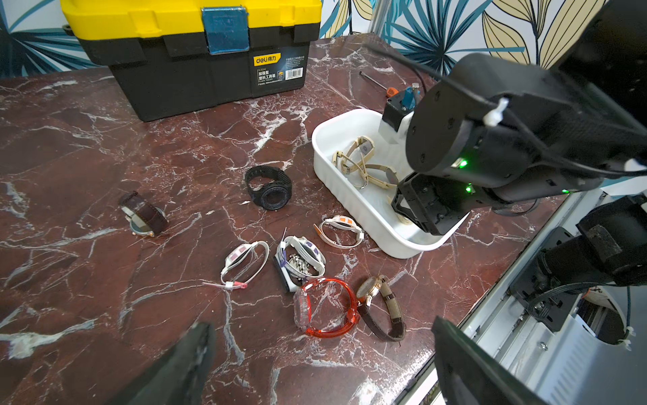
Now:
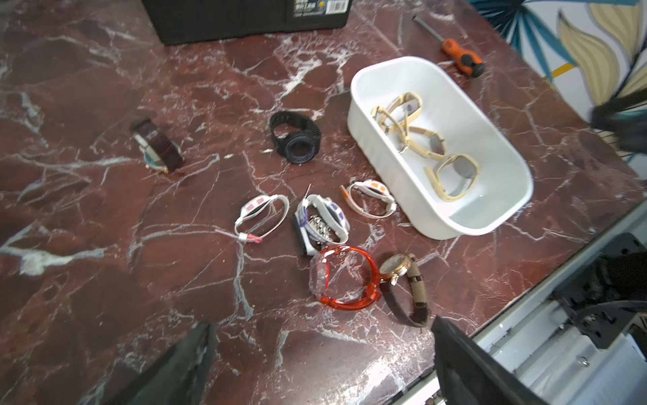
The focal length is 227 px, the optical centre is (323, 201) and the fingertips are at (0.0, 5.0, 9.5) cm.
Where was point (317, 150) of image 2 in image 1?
[289, 195]
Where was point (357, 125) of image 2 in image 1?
[321, 170]
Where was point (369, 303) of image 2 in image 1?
[350, 327]
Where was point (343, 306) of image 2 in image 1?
[327, 334]
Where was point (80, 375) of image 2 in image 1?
out of view
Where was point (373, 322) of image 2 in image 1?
[357, 345]
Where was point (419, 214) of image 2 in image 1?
[383, 238]
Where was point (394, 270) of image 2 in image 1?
[367, 292]
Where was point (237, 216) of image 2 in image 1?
[222, 267]
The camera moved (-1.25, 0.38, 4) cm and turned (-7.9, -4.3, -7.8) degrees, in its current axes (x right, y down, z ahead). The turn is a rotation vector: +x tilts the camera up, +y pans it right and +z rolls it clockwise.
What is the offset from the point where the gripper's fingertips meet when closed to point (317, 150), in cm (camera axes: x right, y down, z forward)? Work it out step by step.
Same point in image 1: (289, 195)
Lens distortion: small, but non-square pixels can throw off triangulation
Estimated depth: about 30.3 cm
Right of the camera: about -0.8 cm
Down from the camera: about -6.5 cm
Offset = (right, down, depth) - fingertips = (-0.8, -6.5, 30.3) - (0.0, 5.0, 9.5) = (-0.8, -11.5, 20.8) cm
Would closing now pinch that exact spot? no
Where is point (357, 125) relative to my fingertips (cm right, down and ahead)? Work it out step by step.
Same point in image 1: (321, 170)
Lens distortion: small, but non-square pixels can throw off triangulation
Estimated depth: about 31.1 cm
Right of the camera: about 4.7 cm
Down from the camera: about -9.8 cm
Offset = (right, down, depth) - fingertips = (4.7, -9.8, 31.1) - (0.0, 5.0, 9.5) = (4.7, -14.8, 21.6) cm
Would closing now pinch that exact spot? no
